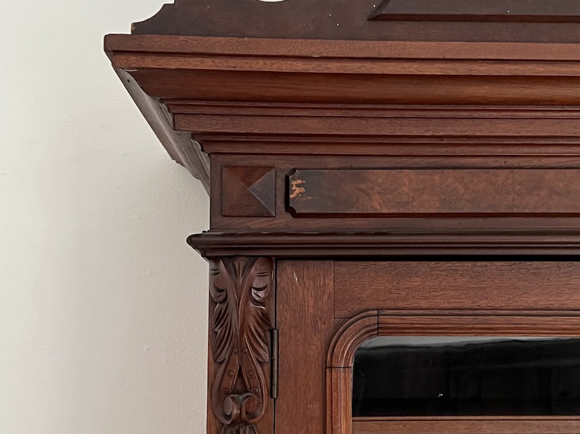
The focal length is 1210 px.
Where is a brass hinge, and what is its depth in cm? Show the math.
Location: (274, 363)
Opposite edges: (273, 397), (275, 330)
Span in pixels = sqrt((275 - 273)**2 + (397 - 330)**2) = 67 px
True span ~ 6.7 cm
Depth = focal length * true span / span in pixels = 1210 * 6.7 / 67 = 121.0 cm
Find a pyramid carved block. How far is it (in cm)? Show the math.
Location: (247, 191)
Opposite edges: (222, 186), (275, 196)
Span in pixels = sqrt((275 - 222)**2 + (196 - 186)**2) = 54 px
True span ~ 5.5 cm
Depth = focal length * true span / span in pixels = 1210 * 5.5 / 54 = 123.2 cm
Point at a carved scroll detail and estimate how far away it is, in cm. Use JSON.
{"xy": [239, 352], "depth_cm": 121.2}
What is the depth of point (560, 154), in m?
1.24
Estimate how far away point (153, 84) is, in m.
1.18
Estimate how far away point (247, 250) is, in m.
1.22
